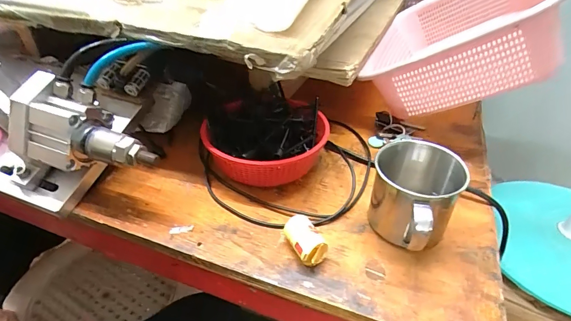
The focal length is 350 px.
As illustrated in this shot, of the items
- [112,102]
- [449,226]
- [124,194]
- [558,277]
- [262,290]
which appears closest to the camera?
[262,290]

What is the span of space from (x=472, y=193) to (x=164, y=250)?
0.991 feet

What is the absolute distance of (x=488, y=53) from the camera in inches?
14.38

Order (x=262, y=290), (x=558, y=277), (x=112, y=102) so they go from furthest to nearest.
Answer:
(x=558, y=277), (x=112, y=102), (x=262, y=290)

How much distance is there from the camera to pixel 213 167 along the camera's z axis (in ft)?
1.256

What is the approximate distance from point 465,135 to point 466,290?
0.238m

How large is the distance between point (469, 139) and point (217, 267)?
343 mm

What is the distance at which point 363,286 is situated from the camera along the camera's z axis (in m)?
0.280

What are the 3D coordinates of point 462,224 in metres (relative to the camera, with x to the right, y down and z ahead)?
(0.166, 0.060, 0.332)

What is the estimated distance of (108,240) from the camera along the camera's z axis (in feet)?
1.134

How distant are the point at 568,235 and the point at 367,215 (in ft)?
1.699

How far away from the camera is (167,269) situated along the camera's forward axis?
33.6 cm

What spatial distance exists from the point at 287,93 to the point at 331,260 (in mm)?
246

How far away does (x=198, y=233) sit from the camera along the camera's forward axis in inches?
12.68

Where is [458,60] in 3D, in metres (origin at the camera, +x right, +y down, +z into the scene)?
(0.186, -0.107, 0.379)

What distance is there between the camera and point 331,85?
43.3cm

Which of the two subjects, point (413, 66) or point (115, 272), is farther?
point (115, 272)

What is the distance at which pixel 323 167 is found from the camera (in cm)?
39.6

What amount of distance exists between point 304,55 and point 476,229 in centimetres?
22.3

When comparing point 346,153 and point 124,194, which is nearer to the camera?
point 124,194

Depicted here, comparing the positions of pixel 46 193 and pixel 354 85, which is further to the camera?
pixel 354 85

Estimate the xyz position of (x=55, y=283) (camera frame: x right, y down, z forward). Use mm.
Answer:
(-409, 219, 630)

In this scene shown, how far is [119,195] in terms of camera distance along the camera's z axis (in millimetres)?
362
